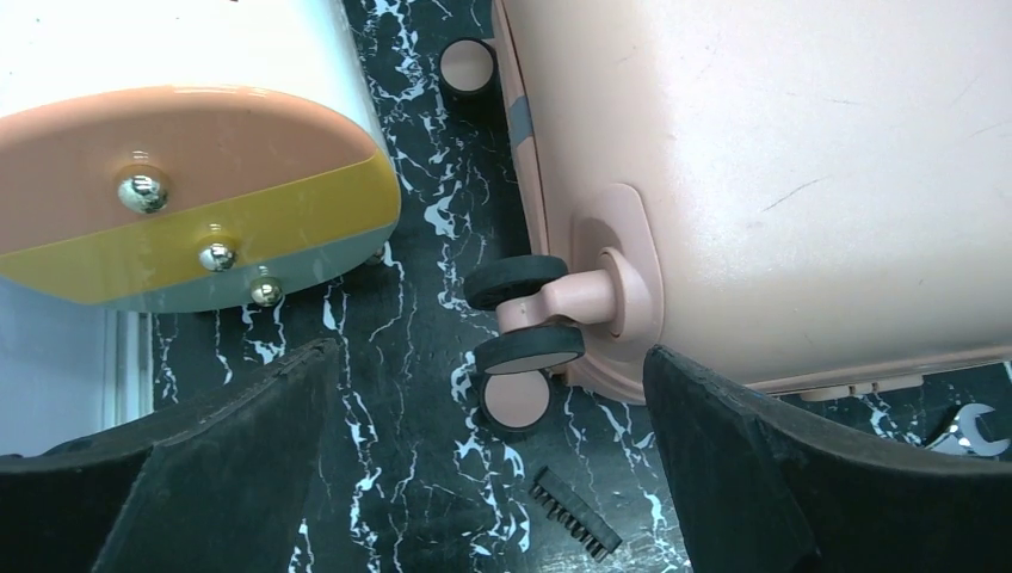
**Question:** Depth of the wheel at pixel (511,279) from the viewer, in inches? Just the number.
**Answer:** 9.4

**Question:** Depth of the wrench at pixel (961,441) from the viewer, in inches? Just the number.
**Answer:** 16.4

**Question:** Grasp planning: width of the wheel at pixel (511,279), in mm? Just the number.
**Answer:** 20

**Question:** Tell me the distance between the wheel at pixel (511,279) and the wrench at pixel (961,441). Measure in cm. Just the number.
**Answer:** 43.3

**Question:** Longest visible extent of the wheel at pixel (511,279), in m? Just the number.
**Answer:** 0.050

